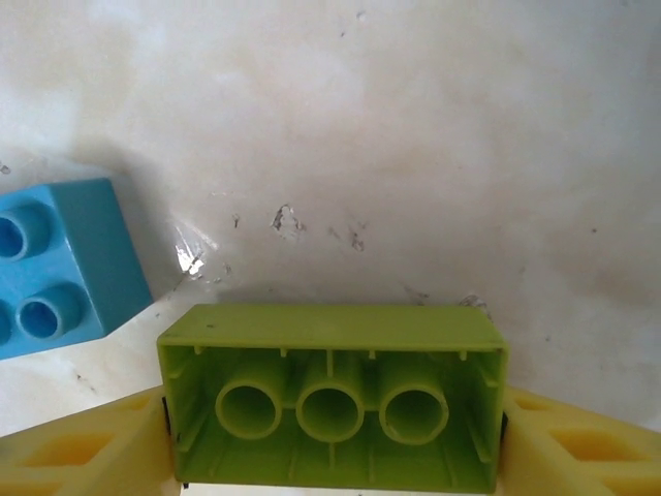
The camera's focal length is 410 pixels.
Question: Give the 3D distance separating the spot at x=286, y=398 and the blue brick near x=56, y=264. I need it in cm. A rough figure will do. Just the number.
Answer: 5

Question: Give the 3D distance separating the spot at x=109, y=230 and the lime green brick near x=331, y=355. I need it in cm. A rough figure will do. Just the number.
Answer: 5

Question: Give the 3D distance separating the spot at x=591, y=104 and the spot at x=399, y=375. I need it in cm. A rough figure will do. Just the number.
Answer: 7

Question: Give the 3D distance separating the spot at x=73, y=164 and the spot at x=311, y=479. I need it in cm. A rough figure will do. Just the number.
Answer: 9

